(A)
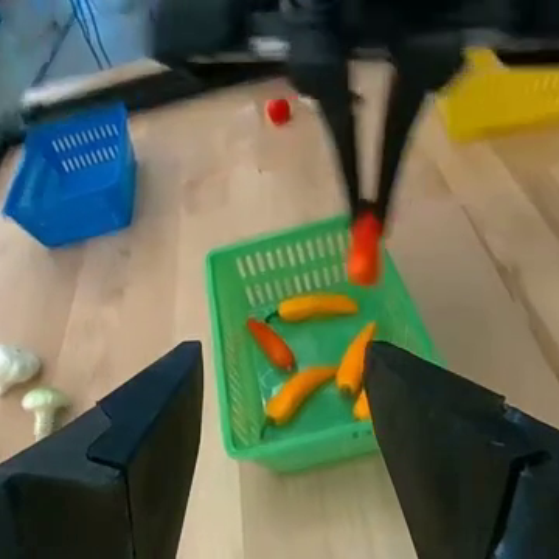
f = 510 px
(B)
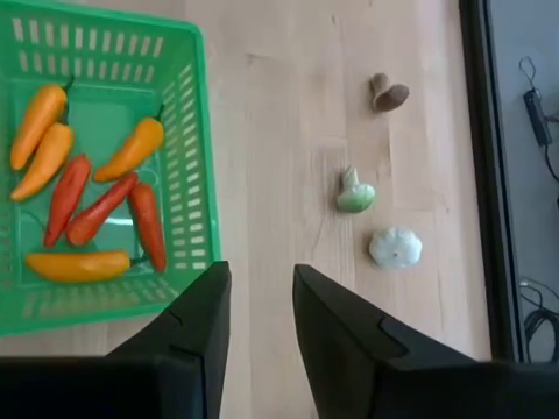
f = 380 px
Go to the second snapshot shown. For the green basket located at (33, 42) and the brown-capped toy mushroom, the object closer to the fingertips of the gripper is the green basket.
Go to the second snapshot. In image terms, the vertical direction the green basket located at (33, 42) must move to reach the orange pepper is down.
